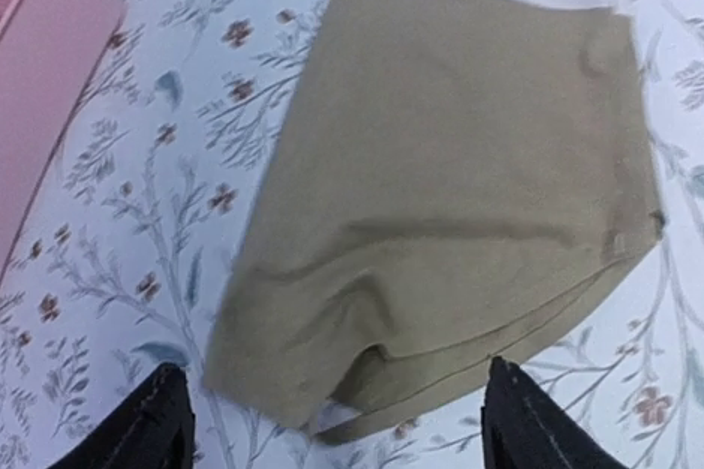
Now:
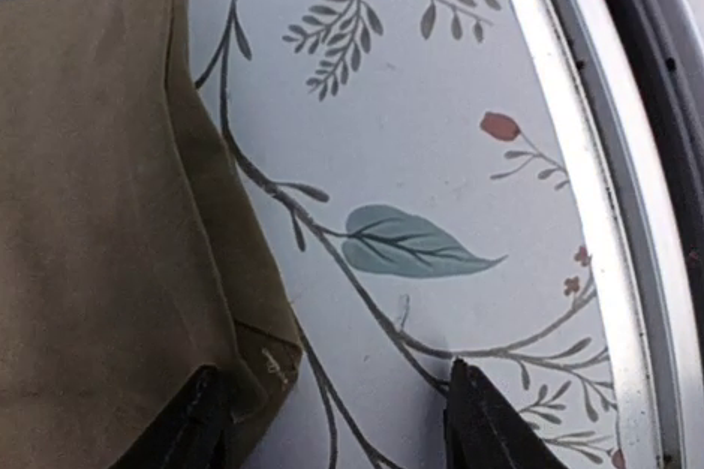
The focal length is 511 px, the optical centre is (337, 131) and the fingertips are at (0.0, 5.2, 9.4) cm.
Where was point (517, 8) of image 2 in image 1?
out of view
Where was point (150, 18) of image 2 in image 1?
[618, 45]
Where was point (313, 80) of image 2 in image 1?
[685, 101]
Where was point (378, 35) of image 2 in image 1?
out of view
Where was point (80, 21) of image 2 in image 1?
[571, 32]
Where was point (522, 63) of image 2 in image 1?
out of view
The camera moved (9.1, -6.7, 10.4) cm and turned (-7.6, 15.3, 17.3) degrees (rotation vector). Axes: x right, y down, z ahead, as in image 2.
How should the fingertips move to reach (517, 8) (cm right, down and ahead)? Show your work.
Same point in image 1: out of view, so can't triangulate
Depth ≈ 11.1 cm
Right of the camera ≈ 4.2 cm
Down from the camera ≈ -2.9 cm
Offset = (right, down, depth) − fingertips = (4.2, -2.9, 11.1) − (0.0, 5.2, 9.4) = (4.2, -8.1, 1.7) cm
Between the fingers? no
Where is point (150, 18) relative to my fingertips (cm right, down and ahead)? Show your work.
Same point in image 1: (618, 45)
Lens distortion: too large to triangulate
Depth ≈ 11.3 cm
Right of the camera ≈ -4.4 cm
Down from the camera ≈ -2.7 cm
Offset = (right, down, depth) − fingertips = (-4.4, -2.7, 11.3) − (0.0, 5.2, 9.4) = (-4.4, -7.9, 1.9) cm
Between the fingers? no
